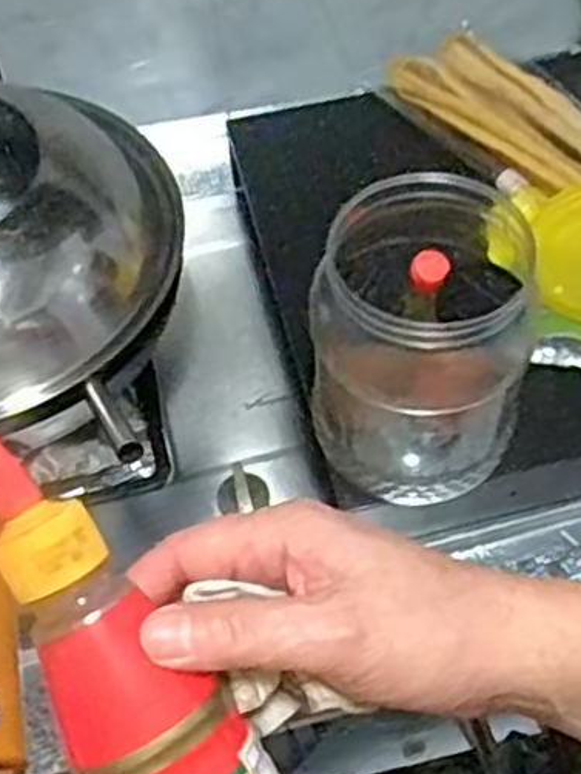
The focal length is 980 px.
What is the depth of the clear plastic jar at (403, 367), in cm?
61.6
